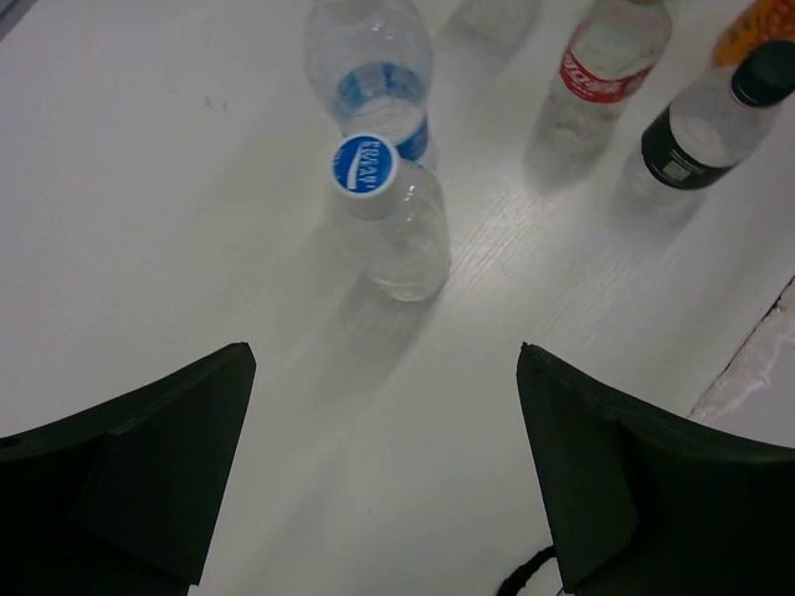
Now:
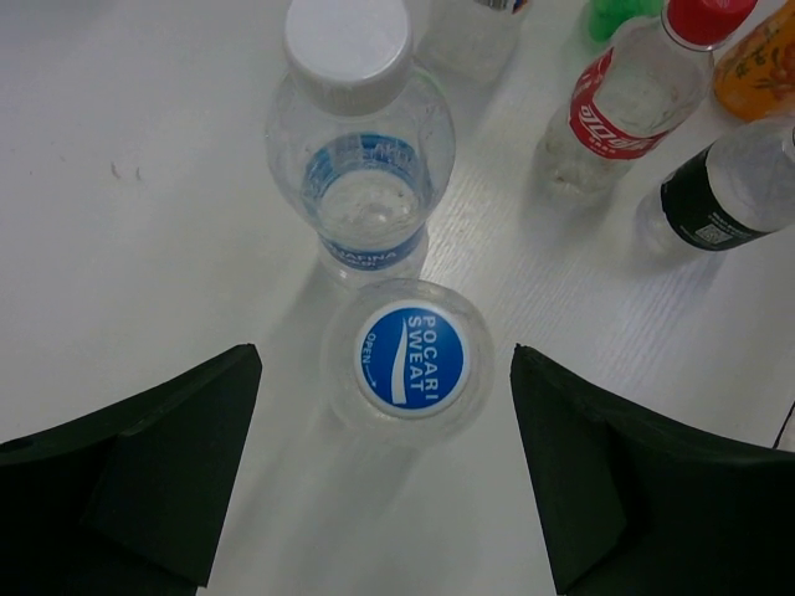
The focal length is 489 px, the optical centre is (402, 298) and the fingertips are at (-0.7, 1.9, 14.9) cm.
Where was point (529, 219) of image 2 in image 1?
[532, 160]
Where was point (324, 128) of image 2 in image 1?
[339, 39]
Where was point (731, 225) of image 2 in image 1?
[687, 160]
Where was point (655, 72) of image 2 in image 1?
[616, 22]
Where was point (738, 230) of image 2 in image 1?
[693, 165]
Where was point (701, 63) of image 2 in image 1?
[654, 13]
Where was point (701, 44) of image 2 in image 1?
out of view
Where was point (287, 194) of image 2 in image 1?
[322, 99]
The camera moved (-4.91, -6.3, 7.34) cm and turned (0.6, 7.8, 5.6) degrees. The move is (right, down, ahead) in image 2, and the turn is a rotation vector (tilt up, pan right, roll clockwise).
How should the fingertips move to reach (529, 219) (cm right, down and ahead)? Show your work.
Same point in image 1: (532, 160)
Lens distortion: small
Corrected for the turn = (532, 160) rotated by (-0.6, -7.8, -5.6) degrees = (449, 160)
Parallax in x = 449 - 529 = -80 px
Pixels from centre = 449 - 402 = 47 px
Depth = (focal length * move right - pixels from centre * move ahead) / parallax = (489 * (-4.91) - 47 * 7.34) / (-80) = (-2400.99 - 344.98) / (-80) = -2745.97 / (-80) = 34.3 cm
Right of the camera = (x - centre x) * depth / focal length = (529 - 402) * 34.3 / 489 = 8.9 cm
Down from the camera = (y - centre y) * depth / focal length = (219 - 298) * 34.3 / 489 = -5.5 cm
From the fingertips = (right, down, depth) - fingertips = (8.9, -5.5, 34.3) - (-0.7, 1.9, 14.9) = (9.6, -7.4, 19.4) cm
Is that point where the fingertips would close? no
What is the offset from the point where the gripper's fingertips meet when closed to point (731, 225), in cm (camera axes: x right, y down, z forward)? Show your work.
Same point in image 1: (687, 160)
Lens distortion: small
Corrected for the turn = (687, 160) rotated by (-0.6, -7.8, -5.6) degrees = (590, 152)
Parallax in x = 590 - 731 = -141 px
Pixels from centre = 590 - 402 = 188 px
Depth = (focal length * move right - pixels from centre * move ahead) / parallax = (489 * (-4.91) - 188 * 7.34) / (-141) = (-2400.99 - 1379.92) / (-141) = -3780.91 / (-141) = 26.8 cm
Right of the camera ~ 18.3 cm
Down from the camera ~ -4.1 cm
From the fingertips = (right, down, depth) - fingertips = (18.3, -4.1, 26.8) - (-0.7, 1.9, 14.9) = (19.0, -6.0, 11.9) cm
Is that point where the fingertips would close? no
